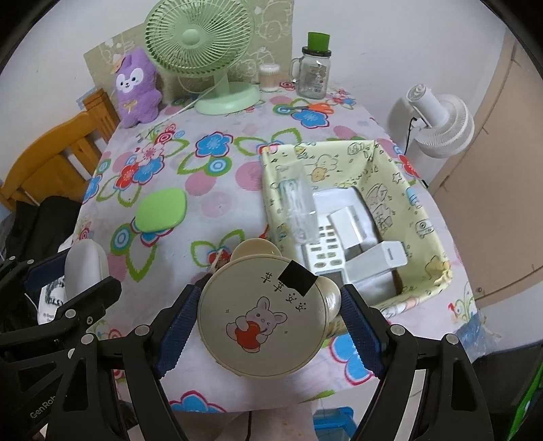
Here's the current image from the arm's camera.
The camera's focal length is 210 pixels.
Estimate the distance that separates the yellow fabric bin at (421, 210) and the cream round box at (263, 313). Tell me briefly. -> Looks like 18.9 cm.
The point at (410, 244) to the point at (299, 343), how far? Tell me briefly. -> 17.5 cm or so.
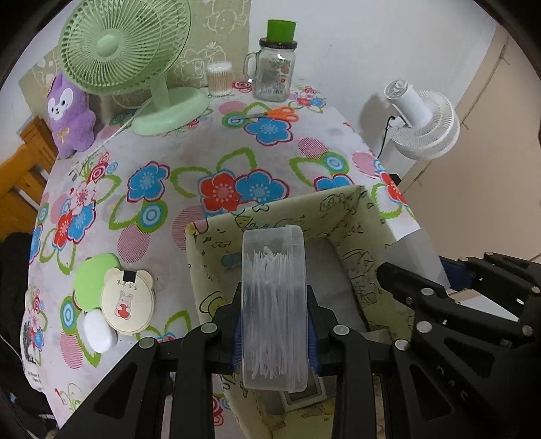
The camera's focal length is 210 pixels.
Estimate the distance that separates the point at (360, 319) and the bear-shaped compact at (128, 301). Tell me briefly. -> Looks like 26.2 cm.
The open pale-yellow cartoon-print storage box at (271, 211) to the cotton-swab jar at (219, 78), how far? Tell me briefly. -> 38.4 cm or so.
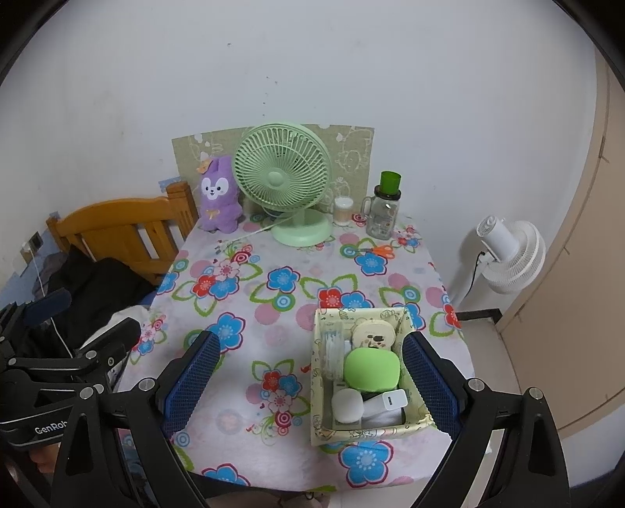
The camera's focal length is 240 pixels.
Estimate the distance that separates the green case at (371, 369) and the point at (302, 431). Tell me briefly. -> Looks like 14.9 cm.
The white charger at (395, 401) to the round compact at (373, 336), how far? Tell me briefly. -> 12.1 cm or so.
